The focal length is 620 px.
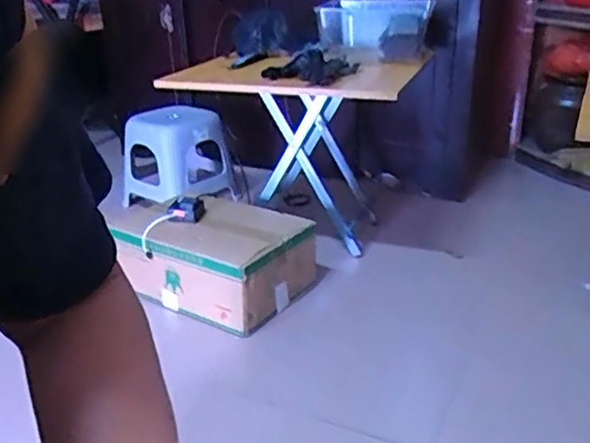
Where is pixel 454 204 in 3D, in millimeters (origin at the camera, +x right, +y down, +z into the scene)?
(516, -56, 2012)

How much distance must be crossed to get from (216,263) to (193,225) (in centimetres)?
17.7

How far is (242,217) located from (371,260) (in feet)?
1.53

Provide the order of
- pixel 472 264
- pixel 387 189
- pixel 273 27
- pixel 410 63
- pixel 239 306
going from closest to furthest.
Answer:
pixel 239 306 → pixel 410 63 → pixel 472 264 → pixel 273 27 → pixel 387 189

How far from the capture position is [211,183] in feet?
6.96

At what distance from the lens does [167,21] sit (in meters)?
2.11

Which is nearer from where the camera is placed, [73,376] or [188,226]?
[73,376]

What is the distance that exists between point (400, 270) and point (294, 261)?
1.506ft

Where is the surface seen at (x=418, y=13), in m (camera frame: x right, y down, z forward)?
(0.305, -0.511, 1.527)

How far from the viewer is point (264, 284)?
138.5cm

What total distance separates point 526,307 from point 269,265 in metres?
0.73

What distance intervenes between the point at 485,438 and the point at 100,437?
4.467 feet

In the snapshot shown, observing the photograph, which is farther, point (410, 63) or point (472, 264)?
point (472, 264)

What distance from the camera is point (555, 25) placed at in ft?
6.76

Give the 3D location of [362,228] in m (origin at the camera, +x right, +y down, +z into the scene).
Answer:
(0.197, 0.020, 1.813)

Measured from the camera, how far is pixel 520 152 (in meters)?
2.59

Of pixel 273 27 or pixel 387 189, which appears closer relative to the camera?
pixel 273 27

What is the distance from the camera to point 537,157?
7.984ft

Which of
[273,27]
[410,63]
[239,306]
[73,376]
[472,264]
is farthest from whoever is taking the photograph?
[273,27]

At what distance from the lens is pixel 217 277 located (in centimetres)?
133.8

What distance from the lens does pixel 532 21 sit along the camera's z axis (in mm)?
2233

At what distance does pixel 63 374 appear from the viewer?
348mm

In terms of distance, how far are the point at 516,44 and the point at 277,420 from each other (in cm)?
196.4
